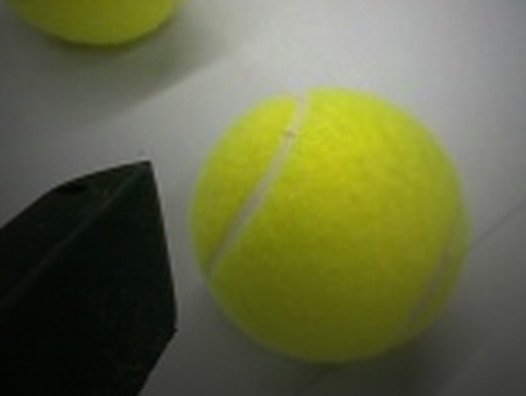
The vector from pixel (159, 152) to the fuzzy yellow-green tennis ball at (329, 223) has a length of four inches.
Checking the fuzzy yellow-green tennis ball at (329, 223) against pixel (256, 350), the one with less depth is the fuzzy yellow-green tennis ball at (329, 223).
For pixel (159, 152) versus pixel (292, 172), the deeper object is pixel (159, 152).
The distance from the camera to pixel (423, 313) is seven inches.
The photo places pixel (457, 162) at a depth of ten inches.
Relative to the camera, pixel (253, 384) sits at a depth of eight inches.
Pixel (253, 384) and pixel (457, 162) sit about four inches from each other.
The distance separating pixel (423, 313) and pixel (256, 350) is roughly two inches.
